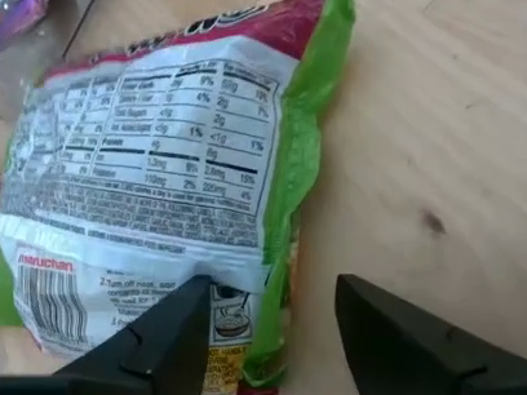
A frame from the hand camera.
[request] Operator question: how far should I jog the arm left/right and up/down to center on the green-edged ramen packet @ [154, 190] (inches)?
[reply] 1.2 inches to the left and 1.0 inches up to line up with the green-edged ramen packet @ [154, 190].
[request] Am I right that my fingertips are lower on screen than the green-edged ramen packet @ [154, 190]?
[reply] Yes.
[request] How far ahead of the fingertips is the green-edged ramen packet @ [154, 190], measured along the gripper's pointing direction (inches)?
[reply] Estimated 0.3 inches.
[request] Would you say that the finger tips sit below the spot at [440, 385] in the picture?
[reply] No.
